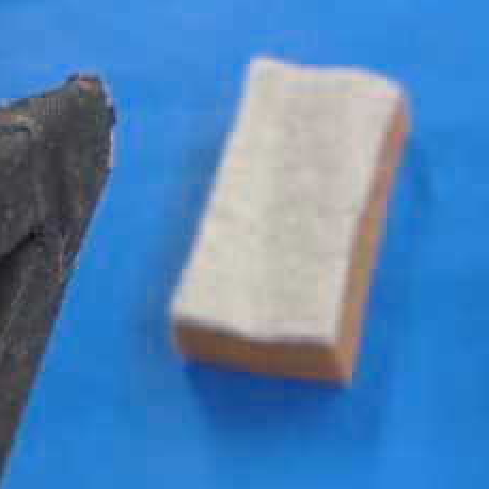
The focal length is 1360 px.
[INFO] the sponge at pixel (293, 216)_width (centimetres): 6.0
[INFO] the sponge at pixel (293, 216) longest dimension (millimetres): 109
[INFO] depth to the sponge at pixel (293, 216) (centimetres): 44.9
